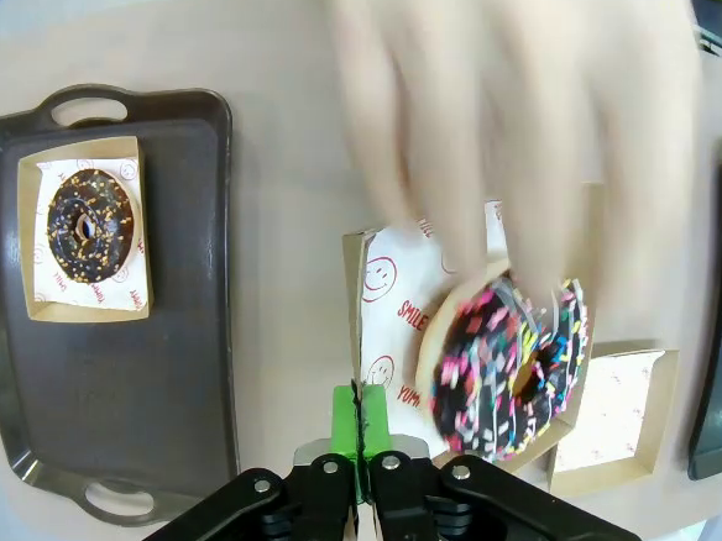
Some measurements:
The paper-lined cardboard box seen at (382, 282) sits 14.6 cm from the camera.
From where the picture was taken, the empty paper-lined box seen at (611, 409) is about 38.5 cm away.
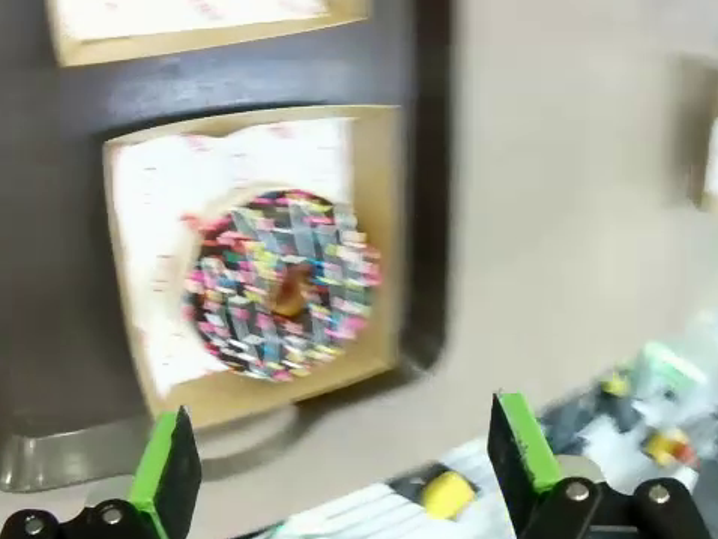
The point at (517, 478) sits 10.7 cm from the camera.
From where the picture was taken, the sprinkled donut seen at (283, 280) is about 24.6 cm away.
